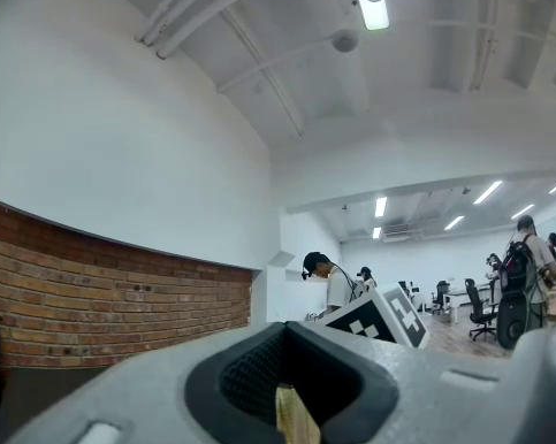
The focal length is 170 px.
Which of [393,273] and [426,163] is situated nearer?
[426,163]

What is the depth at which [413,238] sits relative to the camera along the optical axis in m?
4.948

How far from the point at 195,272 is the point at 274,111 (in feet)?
6.252

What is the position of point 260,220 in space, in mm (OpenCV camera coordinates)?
(-194, -21, 1941)

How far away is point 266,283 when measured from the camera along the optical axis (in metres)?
1.759

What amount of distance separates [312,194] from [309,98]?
119.4cm

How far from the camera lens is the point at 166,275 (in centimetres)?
102.6

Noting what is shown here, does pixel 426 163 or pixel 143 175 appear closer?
pixel 143 175

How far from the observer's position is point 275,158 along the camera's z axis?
7.708 ft

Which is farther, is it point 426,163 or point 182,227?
point 426,163

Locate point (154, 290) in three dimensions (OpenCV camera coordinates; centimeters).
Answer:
(-79.5, 41.9, 93.1)

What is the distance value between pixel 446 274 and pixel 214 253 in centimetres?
685.1

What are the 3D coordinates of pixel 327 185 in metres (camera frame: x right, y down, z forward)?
(0.548, -0.412, 1.886)

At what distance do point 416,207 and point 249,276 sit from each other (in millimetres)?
4889

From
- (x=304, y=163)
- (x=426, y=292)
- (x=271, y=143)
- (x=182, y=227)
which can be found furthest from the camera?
(x=426, y=292)

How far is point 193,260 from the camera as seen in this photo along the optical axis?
1.245m

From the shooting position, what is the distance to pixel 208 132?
1393 mm

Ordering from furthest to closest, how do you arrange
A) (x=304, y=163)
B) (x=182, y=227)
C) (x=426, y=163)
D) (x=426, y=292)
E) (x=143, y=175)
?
1. (x=426, y=292)
2. (x=304, y=163)
3. (x=426, y=163)
4. (x=182, y=227)
5. (x=143, y=175)

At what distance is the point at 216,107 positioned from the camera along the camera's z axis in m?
1.513

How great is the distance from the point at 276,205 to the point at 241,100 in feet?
4.138

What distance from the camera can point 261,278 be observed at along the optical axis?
1799 millimetres

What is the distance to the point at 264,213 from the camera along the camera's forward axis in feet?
6.628

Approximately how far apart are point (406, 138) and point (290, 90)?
4.622 feet
